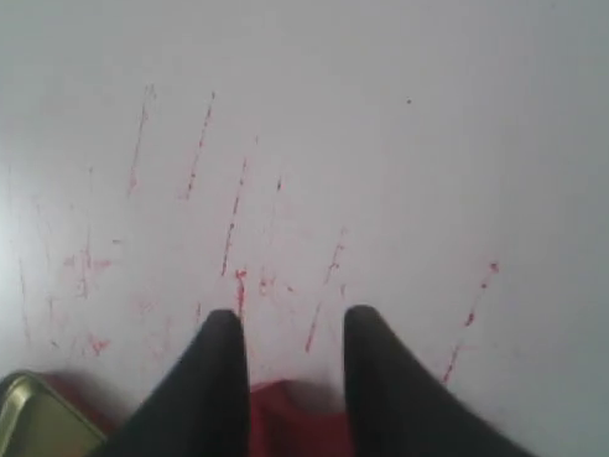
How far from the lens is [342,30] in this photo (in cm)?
19.5

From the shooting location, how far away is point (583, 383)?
0.157 meters

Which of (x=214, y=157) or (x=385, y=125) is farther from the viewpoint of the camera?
(x=214, y=157)

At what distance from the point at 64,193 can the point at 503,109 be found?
6.82 inches

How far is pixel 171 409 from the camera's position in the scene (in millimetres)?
86

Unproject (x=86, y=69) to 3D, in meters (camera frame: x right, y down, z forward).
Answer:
(-0.092, -0.066, 0.251)

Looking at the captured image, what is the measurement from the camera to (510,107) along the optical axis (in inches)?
6.66

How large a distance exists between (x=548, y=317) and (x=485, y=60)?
72mm

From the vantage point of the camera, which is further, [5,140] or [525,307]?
[5,140]

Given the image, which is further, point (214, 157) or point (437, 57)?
point (214, 157)

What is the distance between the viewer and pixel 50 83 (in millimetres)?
261

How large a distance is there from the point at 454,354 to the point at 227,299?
7.7 cm

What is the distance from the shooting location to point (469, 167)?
17.3 centimetres

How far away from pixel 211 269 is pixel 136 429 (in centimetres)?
13.2

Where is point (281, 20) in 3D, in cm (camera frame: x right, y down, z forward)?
(-0.8, -7.1, 20.7)

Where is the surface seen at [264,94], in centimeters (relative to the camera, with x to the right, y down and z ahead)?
(-1.4, -4.6, 20.8)

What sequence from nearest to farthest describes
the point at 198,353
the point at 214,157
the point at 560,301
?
the point at 198,353, the point at 560,301, the point at 214,157

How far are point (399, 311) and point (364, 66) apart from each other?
76 millimetres

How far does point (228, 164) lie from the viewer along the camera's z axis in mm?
212

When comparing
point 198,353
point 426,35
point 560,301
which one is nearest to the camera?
point 198,353

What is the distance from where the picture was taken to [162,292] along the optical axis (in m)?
0.221

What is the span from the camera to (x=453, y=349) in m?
0.172

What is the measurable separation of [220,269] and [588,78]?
125 millimetres
